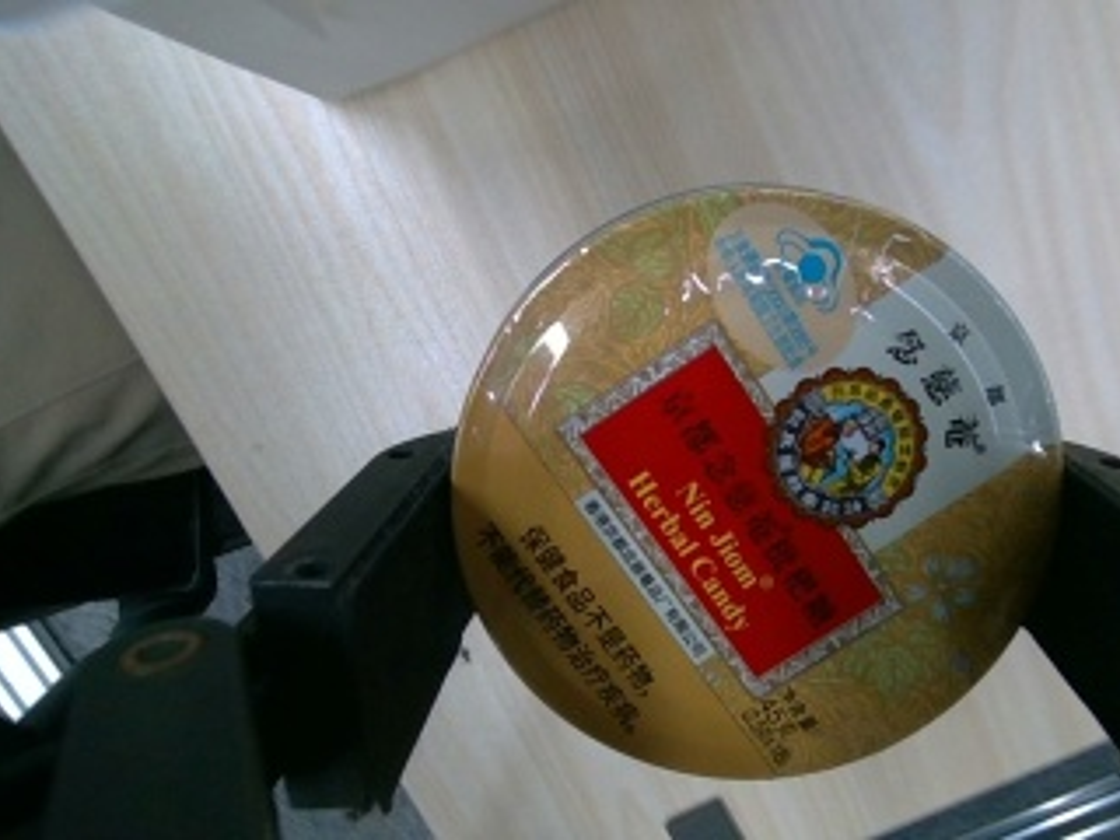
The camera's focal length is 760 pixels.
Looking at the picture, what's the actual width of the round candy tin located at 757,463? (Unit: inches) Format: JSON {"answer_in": 2.7}
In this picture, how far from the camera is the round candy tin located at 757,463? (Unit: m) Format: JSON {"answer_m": 0.081}
